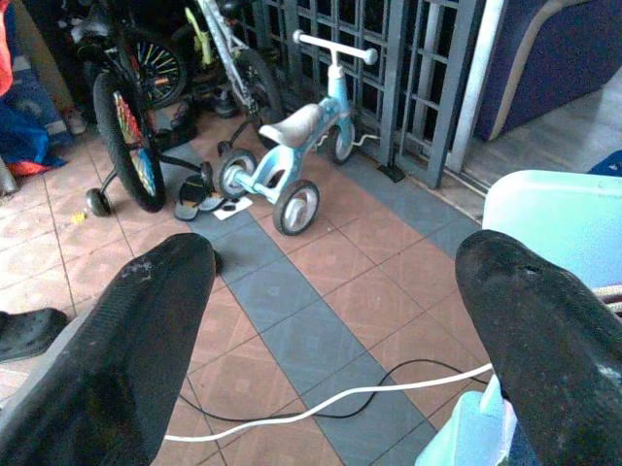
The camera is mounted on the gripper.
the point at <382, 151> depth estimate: 135 centimeters
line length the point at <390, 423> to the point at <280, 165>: 77 centimeters
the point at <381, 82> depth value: 125 centimeters
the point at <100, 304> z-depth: 7 centimeters
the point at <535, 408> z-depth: 7 centimeters
